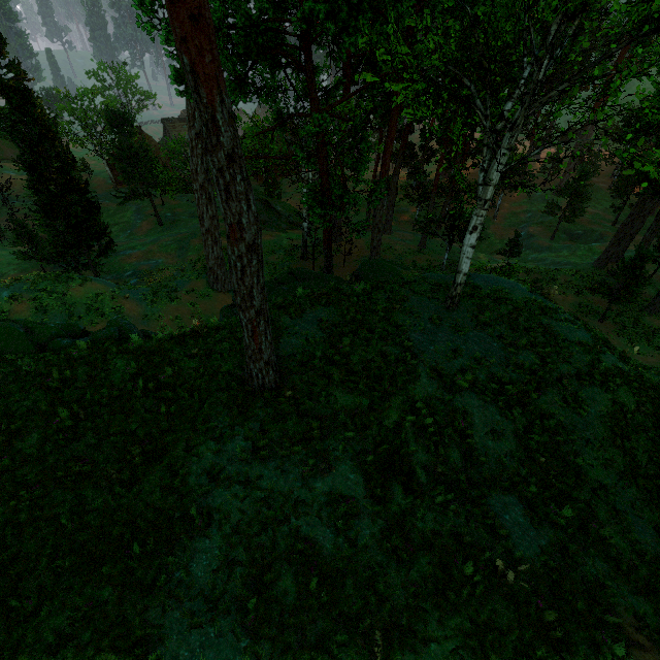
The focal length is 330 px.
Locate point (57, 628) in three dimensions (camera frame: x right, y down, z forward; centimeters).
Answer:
(-482, 527, 583)

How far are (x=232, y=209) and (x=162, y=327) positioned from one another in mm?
19980

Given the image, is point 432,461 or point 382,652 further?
point 432,461

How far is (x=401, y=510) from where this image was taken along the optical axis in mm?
7703

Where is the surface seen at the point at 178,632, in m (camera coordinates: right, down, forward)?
(-2.67, 5.35, 5.83)

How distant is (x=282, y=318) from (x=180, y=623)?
8.87 m

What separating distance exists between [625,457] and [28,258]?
47.1 metres

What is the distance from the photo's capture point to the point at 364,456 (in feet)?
27.6

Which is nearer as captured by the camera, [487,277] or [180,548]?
[180,548]

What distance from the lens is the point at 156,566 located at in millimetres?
6562

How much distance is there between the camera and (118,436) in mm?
8500

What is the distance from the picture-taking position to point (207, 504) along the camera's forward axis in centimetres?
748

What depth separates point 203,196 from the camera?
78.4 ft

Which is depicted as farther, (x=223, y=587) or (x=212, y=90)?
(x=223, y=587)

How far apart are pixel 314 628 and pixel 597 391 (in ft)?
39.4

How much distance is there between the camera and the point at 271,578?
253 inches

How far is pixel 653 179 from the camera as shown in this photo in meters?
23.0

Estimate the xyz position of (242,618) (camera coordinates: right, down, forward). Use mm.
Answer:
(-1564, 5172, 5922)

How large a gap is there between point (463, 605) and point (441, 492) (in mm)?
2276

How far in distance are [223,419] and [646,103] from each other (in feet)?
44.2

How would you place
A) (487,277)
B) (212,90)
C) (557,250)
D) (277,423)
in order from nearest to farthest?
(212,90) < (277,423) < (487,277) < (557,250)

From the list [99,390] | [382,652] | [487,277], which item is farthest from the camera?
[487,277]

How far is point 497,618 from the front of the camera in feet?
21.0
